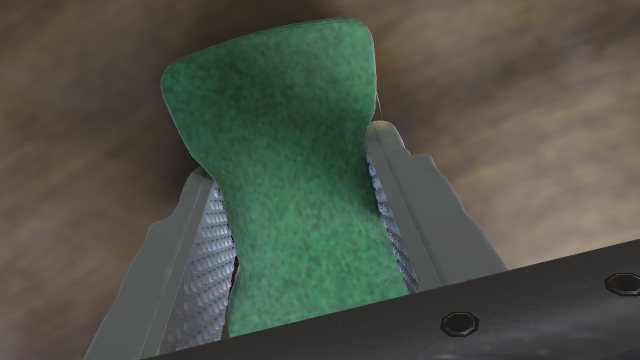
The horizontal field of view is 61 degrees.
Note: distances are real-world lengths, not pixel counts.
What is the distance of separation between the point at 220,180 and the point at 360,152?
0.142 feet

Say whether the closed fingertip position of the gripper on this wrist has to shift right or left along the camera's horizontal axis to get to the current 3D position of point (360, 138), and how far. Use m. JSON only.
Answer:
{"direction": "right", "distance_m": 0.020}

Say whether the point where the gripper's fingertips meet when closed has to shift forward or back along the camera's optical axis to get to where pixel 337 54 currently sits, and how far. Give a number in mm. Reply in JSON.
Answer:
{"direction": "back", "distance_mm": 27}

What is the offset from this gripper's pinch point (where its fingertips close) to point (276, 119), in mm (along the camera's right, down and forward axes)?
(-5, -16, -25)

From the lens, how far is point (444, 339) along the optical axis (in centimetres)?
6.6

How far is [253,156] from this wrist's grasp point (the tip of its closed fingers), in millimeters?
27

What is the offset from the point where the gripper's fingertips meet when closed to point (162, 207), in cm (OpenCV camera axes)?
(-5.0, 1.1, 1.2)

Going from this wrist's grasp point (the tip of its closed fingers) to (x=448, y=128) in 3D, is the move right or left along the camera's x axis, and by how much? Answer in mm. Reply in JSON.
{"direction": "right", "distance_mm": 53}

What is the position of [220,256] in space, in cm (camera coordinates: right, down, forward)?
(-2.8, 2.1, 15.0)

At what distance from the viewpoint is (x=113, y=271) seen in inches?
7.87

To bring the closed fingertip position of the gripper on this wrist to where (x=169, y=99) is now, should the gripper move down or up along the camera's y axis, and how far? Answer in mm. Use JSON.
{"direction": "up", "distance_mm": 23}

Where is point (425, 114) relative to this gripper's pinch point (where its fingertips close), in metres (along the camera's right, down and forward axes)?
(0.045, -0.022, 0.006)

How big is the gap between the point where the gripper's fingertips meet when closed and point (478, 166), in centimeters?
6.4

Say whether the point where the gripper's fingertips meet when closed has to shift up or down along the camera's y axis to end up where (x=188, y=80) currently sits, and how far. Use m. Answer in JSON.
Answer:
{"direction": "up", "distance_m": 0.028}

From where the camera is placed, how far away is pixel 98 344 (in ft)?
0.334

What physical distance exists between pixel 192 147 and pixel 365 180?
0.053 m

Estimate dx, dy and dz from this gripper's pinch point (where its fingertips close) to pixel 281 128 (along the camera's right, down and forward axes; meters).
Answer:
(-0.004, -0.014, -0.025)

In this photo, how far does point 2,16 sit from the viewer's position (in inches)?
7.55

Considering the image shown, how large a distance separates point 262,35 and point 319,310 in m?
0.084

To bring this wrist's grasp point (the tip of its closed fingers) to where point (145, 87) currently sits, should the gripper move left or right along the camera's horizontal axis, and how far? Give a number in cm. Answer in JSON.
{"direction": "left", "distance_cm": 5.5}
